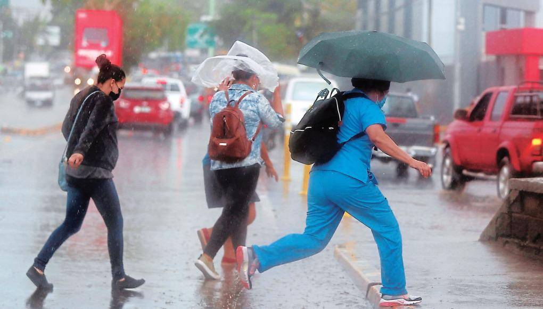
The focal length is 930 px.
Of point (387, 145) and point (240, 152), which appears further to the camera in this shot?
point (240, 152)

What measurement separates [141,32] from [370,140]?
57297 millimetres

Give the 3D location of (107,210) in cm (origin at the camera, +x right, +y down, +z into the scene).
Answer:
(-124, 42, 704)

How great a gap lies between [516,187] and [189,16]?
67.8 metres

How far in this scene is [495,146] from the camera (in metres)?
14.1

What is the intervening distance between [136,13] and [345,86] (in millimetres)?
15672

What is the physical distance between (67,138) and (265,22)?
196 feet

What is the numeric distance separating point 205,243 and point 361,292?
1620 millimetres

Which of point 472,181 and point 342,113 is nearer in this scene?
point 342,113

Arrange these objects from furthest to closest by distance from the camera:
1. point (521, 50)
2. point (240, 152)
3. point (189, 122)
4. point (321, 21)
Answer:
point (321, 21), point (189, 122), point (521, 50), point (240, 152)

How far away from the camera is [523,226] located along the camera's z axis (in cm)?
834

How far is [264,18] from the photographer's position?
65.7 metres

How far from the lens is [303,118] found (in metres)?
6.04

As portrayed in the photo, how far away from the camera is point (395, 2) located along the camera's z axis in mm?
48312

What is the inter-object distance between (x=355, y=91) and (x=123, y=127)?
76.7ft

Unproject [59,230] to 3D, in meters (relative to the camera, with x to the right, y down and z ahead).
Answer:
(-1.63, 0.58, 7.19)

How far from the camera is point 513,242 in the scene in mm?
8445

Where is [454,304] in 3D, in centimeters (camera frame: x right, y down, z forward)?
(121, 99, 619)

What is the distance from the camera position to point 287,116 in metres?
17.4

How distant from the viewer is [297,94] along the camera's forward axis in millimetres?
27375

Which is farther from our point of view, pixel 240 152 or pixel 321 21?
pixel 321 21

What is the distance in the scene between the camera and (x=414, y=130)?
18.4 metres

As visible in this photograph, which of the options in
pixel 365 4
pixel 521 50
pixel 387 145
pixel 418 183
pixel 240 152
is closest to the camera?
pixel 387 145
